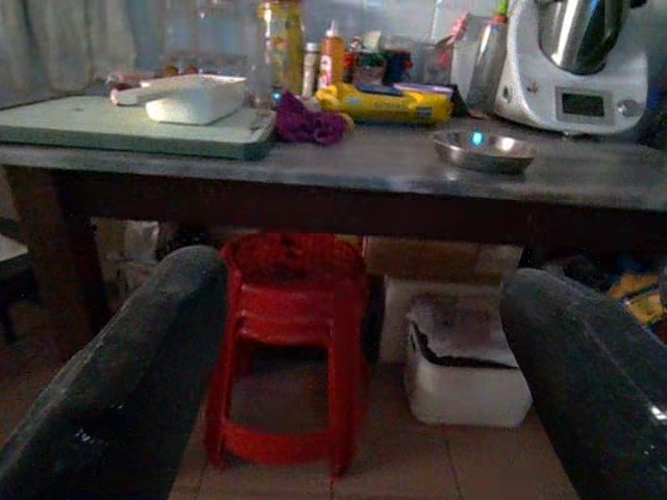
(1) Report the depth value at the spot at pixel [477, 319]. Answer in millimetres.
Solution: 1048 millimetres
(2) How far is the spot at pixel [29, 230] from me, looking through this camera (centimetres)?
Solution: 59.9 centimetres
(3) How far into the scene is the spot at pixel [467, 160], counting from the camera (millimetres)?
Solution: 567 millimetres
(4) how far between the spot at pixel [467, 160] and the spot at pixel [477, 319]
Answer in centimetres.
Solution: 59.2 centimetres
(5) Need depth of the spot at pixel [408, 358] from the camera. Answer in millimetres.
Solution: 1120 millimetres
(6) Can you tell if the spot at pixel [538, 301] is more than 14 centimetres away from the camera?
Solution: nope
